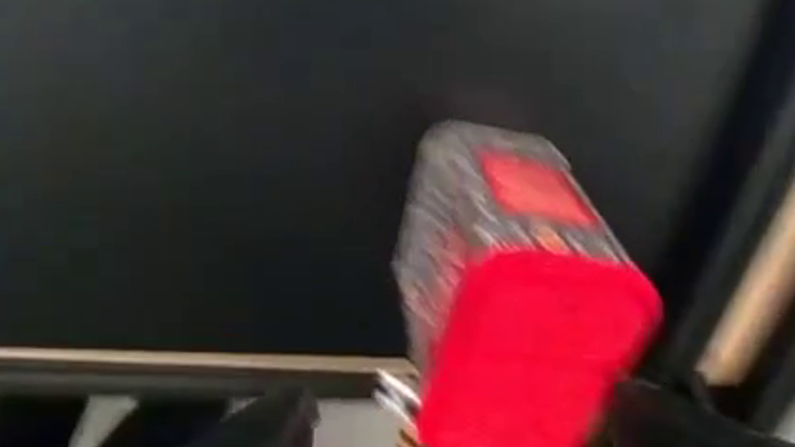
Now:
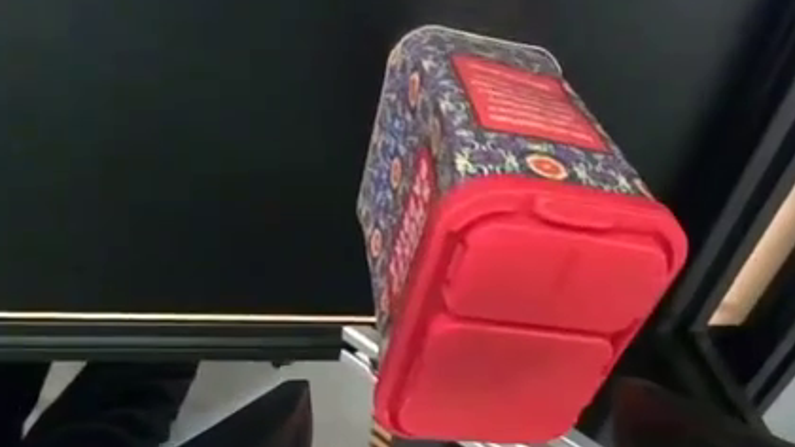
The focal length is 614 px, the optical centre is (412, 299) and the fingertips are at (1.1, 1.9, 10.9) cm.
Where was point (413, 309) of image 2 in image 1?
[446, 346]
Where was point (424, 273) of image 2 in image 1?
[452, 318]
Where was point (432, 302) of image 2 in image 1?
[461, 340]
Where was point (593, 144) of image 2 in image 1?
[587, 222]
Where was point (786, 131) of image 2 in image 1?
[750, 224]
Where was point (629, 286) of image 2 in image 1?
[614, 331]
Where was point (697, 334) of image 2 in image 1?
[691, 382]
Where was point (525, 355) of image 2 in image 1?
[535, 385]
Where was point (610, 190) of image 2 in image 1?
[597, 256]
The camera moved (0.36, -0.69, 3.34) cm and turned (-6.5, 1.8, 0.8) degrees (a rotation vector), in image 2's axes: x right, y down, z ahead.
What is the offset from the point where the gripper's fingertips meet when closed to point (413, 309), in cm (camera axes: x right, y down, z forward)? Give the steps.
Same point in image 1: (446, 346)
Lens distortion: small
Without the rotation = (446, 346) rotated by (6.5, -1.8, -0.8) degrees = (427, 276)
Parallax in y = 276 - 309 = -33 px
Pixels from centre = 276 - 299 = -23 px
Depth = (focal length * move down - pixels from centre * move ahead) / parallax = (614 * (-0.69) - (-23) * 3.34) / (-33) = (-423.66 - (-76.82)) / (-33) = -346.84 / (-33) = 10.5 cm
Right of the camera = (x - centre x) * depth / focal length = (413 - 412) * 10.5 / 614 = 0.0 cm
Down from the camera = (y - centre y) * depth / focal length = (309 - 299) * 10.5 / 614 = 0.2 cm
From the fingertips = (right, down, depth) - fingertips = (0.0, 0.2, 10.5) - (1.1, 1.9, 10.9) = (-1.1, -1.7, -0.4) cm
Would the fingertips close on that exact spot? maybe
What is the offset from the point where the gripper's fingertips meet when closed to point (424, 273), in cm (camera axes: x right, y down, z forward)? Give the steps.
Same point in image 1: (452, 318)
Lens distortion: small
Without the rotation = (452, 318) rotated by (6.5, -1.8, -0.8) degrees = (433, 248)
Parallax in y = 248 - 273 = -25 px
Pixels from centre = 248 - 299 = -51 px
Depth = (focal length * move down - pixels from centre * move ahead) / parallax = (614 * (-0.69) - (-51) * 3.34) / (-25) = (-423.66 - (-170.34)) / (-25) = -253.32 / (-25) = 10.1 cm
Right of the camera = (x - centre x) * depth / focal length = (424 - 412) * 10.1 / 614 = 0.2 cm
Down from the camera = (y - centre y) * depth / focal length = (273 - 299) * 10.1 / 614 = -0.4 cm
From the fingertips = (right, down, depth) - fingertips = (0.2, -0.4, 10.1) - (1.1, 1.9, 10.9) = (-0.9, -2.3, -0.8) cm
Would the fingertips close on that exact spot? no
